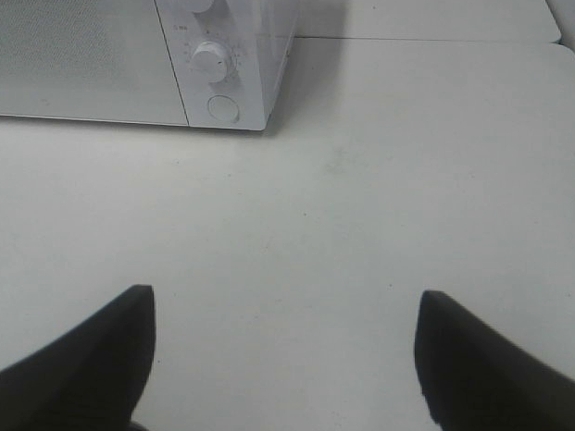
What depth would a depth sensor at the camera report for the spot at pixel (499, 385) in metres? 0.085
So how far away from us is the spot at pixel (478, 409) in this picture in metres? 0.093
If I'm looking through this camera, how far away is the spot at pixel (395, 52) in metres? 0.640
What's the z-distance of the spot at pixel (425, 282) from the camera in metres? 0.400
